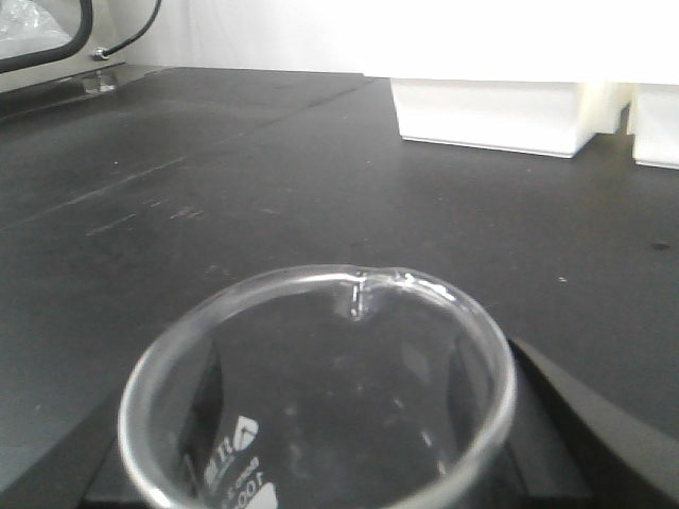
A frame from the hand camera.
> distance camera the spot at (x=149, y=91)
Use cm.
That's 73.6 cm.
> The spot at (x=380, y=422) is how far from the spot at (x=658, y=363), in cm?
The distance is about 12.2 cm.
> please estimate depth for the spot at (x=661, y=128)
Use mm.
It's 295 mm away.
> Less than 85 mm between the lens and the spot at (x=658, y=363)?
no
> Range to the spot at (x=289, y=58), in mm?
745 mm.
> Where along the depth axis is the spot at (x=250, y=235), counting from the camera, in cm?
The depth is 30.9 cm.
